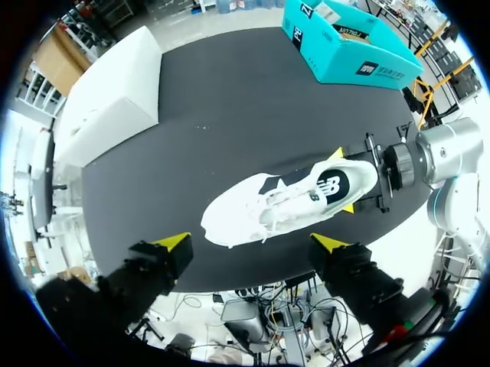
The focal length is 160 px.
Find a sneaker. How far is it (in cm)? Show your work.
Pixel: (260, 210)
Endpoints: (281, 175), (299, 229)
Span in the image = sqrt((299 - 281)^2 + (229 - 175)^2) = 57 px
True span: about 8.7 cm
Depth = focal length * true span / span in the image = 160 * 8.7 / 57 = 24.4 cm
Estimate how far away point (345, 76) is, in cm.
28.3
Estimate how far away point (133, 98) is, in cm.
22.0
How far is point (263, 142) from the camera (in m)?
0.310
